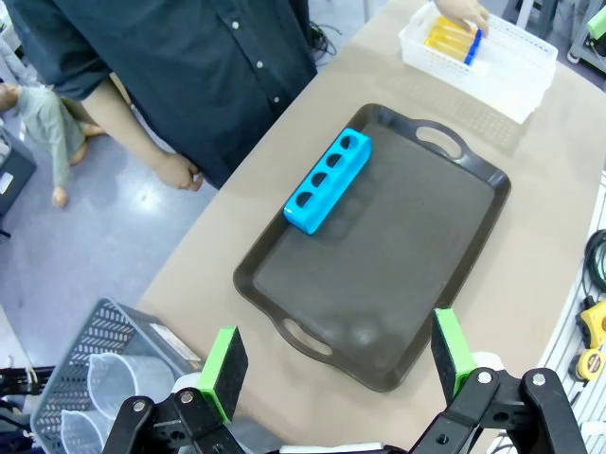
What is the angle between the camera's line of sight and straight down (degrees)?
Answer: 22
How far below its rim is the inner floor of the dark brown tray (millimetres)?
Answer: 25
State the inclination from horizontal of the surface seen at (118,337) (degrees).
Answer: 87
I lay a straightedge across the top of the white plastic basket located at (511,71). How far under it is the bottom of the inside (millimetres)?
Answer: 73
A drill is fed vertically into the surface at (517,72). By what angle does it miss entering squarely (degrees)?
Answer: 7
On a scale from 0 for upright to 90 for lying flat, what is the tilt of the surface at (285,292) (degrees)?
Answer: 89
